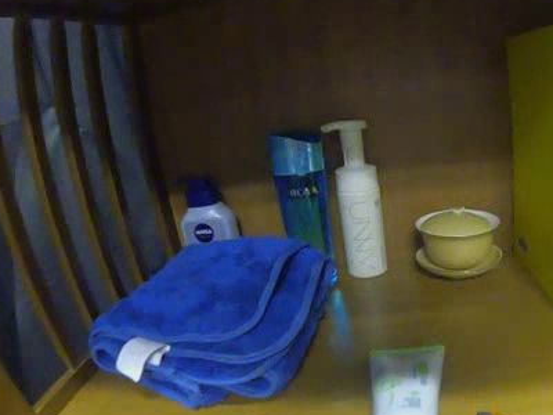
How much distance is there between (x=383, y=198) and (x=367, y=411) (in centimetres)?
27.2

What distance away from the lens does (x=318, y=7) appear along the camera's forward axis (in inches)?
16.87

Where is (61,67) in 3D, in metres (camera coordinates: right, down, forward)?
(-0.207, -0.153, 0.375)

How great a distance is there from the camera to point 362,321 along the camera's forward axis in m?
0.378

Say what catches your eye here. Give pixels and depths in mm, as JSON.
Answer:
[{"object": "folded blue towel", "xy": [216, 318], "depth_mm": 317}, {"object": "white pump bottle", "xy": [360, 201], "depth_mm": 441}, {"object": "teal bottle", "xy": [302, 191], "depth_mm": 434}, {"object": "small blue-capped bottle", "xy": [206, 215], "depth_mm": 491}, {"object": "saucer", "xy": [462, 274], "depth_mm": 406}]

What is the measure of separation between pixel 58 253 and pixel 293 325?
0.707ft

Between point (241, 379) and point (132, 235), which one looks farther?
point (132, 235)

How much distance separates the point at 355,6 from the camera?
418 mm

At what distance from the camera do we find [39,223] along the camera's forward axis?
0.361 m

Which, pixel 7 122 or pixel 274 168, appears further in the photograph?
pixel 274 168

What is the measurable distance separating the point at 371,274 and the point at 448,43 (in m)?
0.287

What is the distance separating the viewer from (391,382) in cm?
25.5

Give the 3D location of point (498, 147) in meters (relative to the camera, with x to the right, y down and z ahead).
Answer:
(0.224, -0.076, 0.423)

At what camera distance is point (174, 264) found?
0.411 metres

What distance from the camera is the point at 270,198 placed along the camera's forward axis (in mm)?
506

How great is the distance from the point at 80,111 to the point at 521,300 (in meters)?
0.466

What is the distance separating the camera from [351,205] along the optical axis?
444 mm

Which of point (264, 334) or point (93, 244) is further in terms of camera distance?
point (93, 244)
